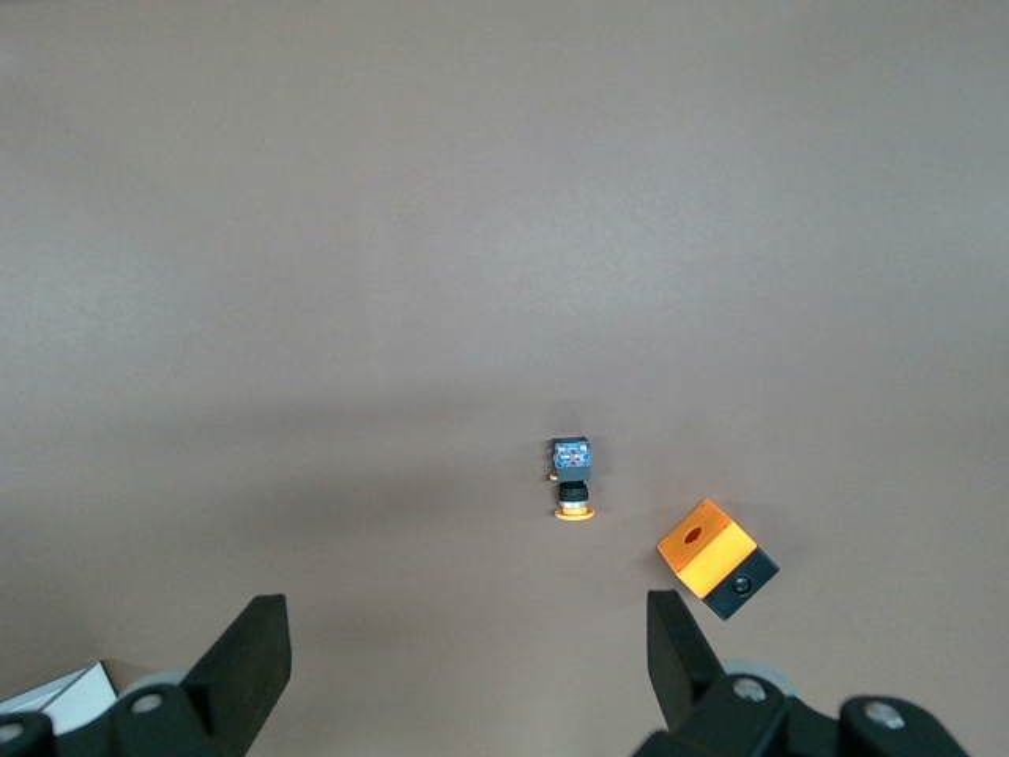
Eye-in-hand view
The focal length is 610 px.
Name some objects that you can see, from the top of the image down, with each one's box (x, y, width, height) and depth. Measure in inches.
small toy figure: [549, 437, 45, 85], 22.7 in
orange and black block: [657, 500, 122, 120], 21.4 in

